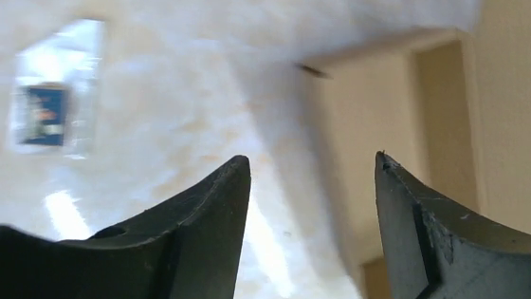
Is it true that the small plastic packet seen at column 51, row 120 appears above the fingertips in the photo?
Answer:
yes
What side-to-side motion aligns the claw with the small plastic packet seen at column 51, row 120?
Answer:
left by 6.8 inches
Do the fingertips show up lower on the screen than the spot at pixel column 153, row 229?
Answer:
no
